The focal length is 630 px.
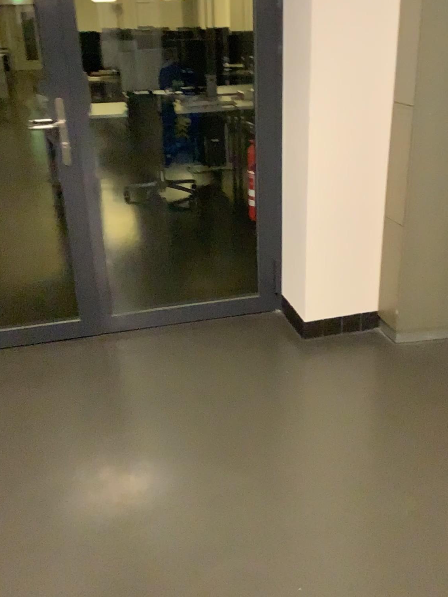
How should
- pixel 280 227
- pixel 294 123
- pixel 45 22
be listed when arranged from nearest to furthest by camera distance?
pixel 45 22, pixel 294 123, pixel 280 227

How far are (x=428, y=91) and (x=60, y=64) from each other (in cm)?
150

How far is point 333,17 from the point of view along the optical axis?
7.90 ft

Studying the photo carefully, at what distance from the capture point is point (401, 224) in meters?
2.68

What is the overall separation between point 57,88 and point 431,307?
6.29 ft

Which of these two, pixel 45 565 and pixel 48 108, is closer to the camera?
pixel 45 565

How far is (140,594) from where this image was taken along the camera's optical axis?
171 cm

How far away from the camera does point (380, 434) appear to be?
2262 mm

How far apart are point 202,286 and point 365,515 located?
1779 mm

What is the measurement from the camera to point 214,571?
1763 mm

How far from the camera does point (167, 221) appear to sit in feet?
14.5

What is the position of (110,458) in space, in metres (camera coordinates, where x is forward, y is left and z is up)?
(2.21, 0.39, -0.55)

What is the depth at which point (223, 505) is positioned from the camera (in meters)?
1.98

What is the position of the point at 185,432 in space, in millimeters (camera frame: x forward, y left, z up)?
(2330, 143, -489)

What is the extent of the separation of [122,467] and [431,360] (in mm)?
1383

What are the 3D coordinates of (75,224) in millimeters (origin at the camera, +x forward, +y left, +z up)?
(2850, 678, 338)

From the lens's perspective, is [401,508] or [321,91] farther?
[321,91]

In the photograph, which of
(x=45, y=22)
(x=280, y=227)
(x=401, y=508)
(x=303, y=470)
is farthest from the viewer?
(x=280, y=227)

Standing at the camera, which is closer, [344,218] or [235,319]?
[344,218]

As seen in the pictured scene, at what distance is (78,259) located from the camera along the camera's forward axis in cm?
293

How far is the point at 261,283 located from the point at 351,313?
499 millimetres

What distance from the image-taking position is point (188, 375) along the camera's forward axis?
8.78 ft

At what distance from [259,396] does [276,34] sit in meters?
1.57
